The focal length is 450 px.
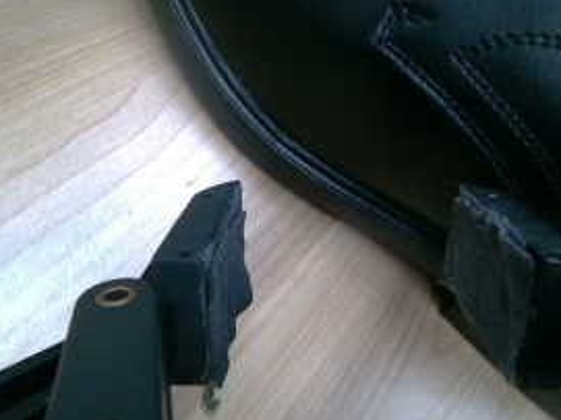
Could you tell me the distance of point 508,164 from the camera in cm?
9.1

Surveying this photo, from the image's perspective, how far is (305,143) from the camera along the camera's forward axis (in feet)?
0.452

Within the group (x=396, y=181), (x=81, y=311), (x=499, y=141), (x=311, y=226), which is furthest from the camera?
(x=311, y=226)

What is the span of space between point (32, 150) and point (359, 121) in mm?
92

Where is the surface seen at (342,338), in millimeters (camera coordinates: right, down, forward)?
(19, 40, 138)

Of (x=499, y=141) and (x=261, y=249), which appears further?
(x=261, y=249)

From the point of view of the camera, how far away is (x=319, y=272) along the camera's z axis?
5.62 inches

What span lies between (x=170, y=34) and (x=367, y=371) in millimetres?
125

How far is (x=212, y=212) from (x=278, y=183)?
0.061 meters

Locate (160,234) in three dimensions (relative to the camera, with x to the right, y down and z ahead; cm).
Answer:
(-3.5, 0.7, 13.2)

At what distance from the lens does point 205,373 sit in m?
0.079

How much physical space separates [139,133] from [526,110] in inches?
4.24

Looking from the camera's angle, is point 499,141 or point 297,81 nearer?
point 499,141

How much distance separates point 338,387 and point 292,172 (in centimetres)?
6.6

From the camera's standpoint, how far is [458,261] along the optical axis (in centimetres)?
9.7

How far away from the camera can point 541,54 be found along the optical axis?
0.096 m

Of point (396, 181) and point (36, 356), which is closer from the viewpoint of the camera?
point (36, 356)

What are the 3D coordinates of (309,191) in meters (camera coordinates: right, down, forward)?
(0.009, -0.006, 0.144)

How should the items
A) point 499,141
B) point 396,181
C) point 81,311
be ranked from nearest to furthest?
point 81,311 < point 499,141 < point 396,181

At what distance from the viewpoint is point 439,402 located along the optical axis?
140 millimetres

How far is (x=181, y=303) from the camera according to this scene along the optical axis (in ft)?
0.247

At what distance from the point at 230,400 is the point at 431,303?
74mm

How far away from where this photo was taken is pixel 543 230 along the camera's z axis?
0.252 ft
